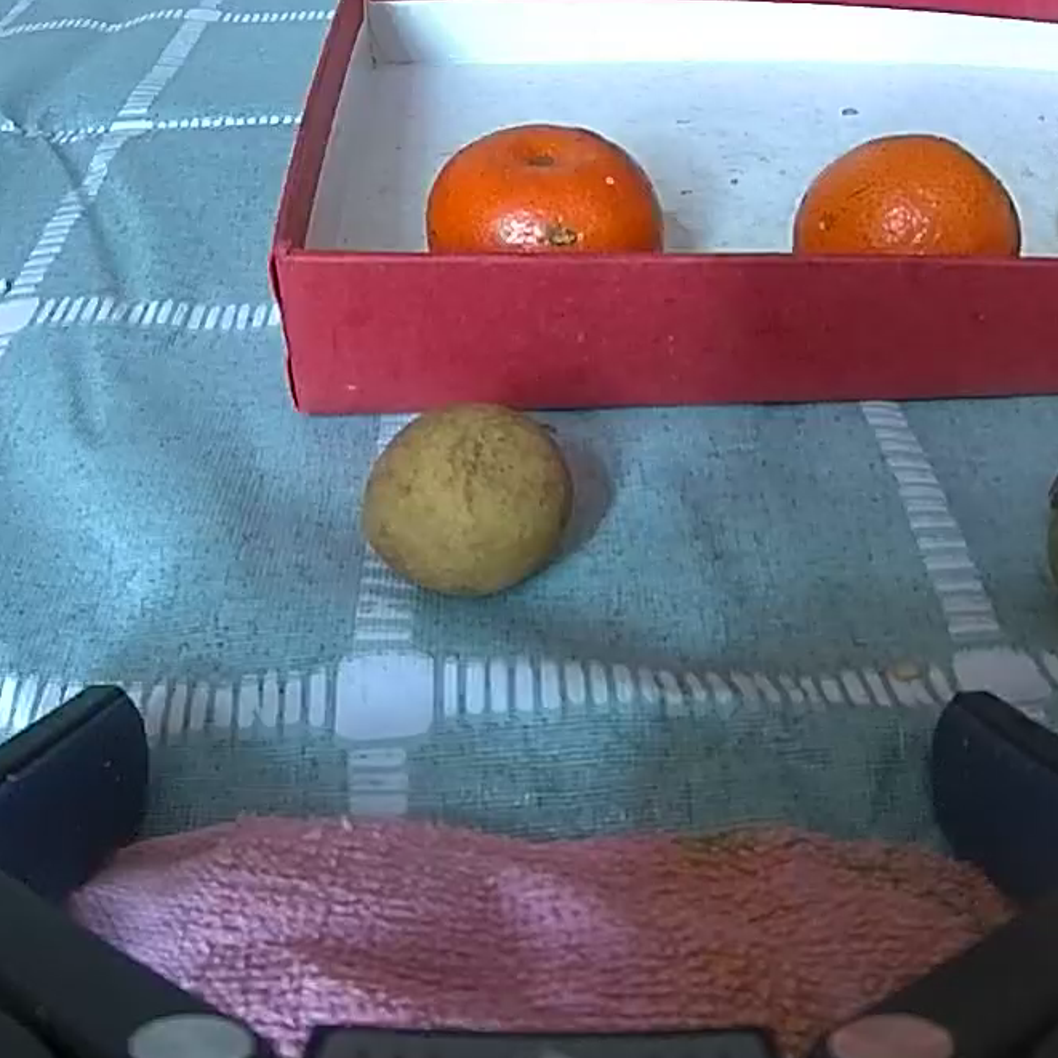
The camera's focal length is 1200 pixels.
> For a robot that picked up the red box at column 897, row 340, which way would it carry it to reach the yellowish fruit at column 468, row 500, left or right in the frame?
Left
> Is the yellowish fruit at column 468, row 500 less wide than 0.06 m? Yes or no?
Yes
> Pretend the robot grabs the pink towel at column 545, row 908 and brings it to the red box at column 897, row 340. Does the gripper carry it left or right in the frame?
Right
> Tell me whether the red box at column 897, row 340 has to head closer to the camera or farther from the camera to reach the pink towel at column 545, row 908.
Closer
